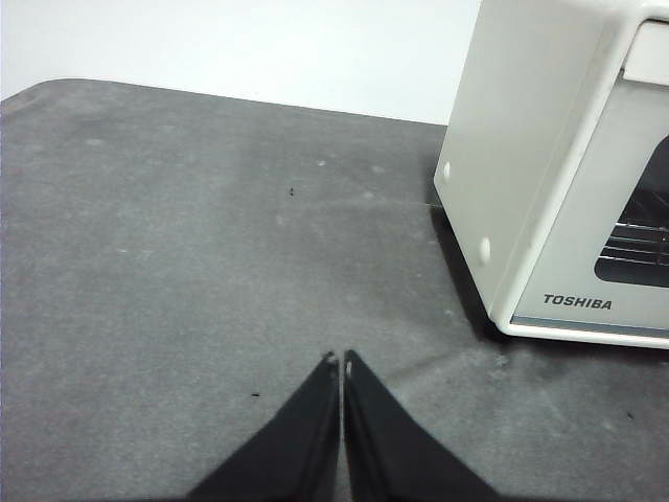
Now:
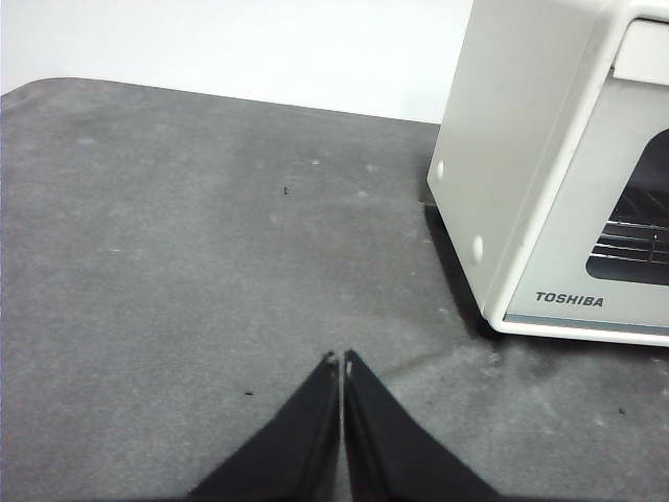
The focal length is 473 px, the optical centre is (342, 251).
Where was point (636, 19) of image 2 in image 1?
[646, 20]
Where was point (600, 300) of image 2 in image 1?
[608, 303]
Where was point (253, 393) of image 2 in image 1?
[260, 394]
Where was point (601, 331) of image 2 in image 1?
[609, 333]
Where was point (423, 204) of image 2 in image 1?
[429, 205]
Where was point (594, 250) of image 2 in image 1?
[602, 252]
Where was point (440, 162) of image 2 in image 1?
[447, 163]
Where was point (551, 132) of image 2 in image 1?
[560, 133]
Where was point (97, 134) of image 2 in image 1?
[105, 135]
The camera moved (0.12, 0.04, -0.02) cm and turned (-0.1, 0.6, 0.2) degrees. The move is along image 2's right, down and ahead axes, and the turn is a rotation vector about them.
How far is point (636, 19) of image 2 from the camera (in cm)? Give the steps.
In image 1: (646, 20)
Lens distortion: small
Corrected for the turn = (646, 20) rotated by (0.1, -0.6, -0.2) degrees = (638, 19)
Parallax in x = 638 − 636 = 2 px, too small to triangulate
Depth ≈ 19.1 cm
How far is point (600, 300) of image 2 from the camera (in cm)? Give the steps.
In image 1: (608, 303)
Lens distortion: small
Corrected for the turn = (608, 303) rotated by (0.1, -0.6, -0.2) degrees = (602, 301)
Parallax in x = 602 − 600 = 2 px, too small to triangulate
Depth ≈ 27.9 cm
